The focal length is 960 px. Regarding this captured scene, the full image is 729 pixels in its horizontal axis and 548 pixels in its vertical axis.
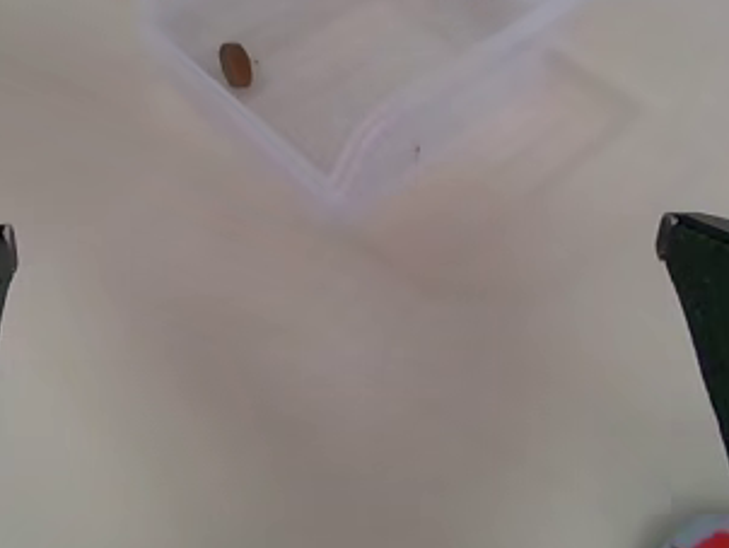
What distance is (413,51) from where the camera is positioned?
1.120 feet

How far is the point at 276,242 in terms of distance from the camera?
0.29 metres

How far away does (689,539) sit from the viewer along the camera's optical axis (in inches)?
9.25

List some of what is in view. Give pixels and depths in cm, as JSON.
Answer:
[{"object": "box", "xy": [356, 35], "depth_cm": 34.3}]

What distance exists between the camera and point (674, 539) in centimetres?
23.5

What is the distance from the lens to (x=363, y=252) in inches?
11.31

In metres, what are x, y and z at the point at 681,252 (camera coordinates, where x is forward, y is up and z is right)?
(0.104, 0.003, 0.033)

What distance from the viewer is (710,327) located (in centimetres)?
9.9

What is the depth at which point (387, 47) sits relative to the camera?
34.1 centimetres

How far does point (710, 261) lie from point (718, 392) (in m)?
0.01

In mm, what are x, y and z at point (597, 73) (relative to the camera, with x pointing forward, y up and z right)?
(345, 72, 83)

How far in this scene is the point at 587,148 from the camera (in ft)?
1.06
